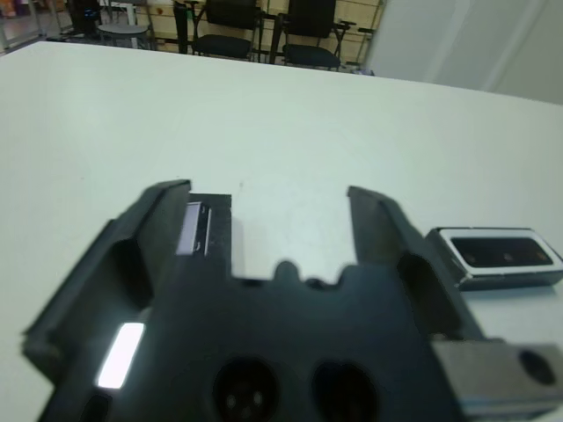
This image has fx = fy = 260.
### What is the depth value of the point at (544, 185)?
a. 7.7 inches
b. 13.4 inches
b. 13.4 inches

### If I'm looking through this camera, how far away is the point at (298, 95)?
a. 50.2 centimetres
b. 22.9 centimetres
a. 50.2 centimetres

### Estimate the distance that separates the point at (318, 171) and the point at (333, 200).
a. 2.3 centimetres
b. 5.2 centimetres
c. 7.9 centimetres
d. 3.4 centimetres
b. 5.2 centimetres

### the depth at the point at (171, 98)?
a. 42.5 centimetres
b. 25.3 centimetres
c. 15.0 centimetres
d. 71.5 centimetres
a. 42.5 centimetres

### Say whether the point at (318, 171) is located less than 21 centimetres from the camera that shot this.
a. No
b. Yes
a. No

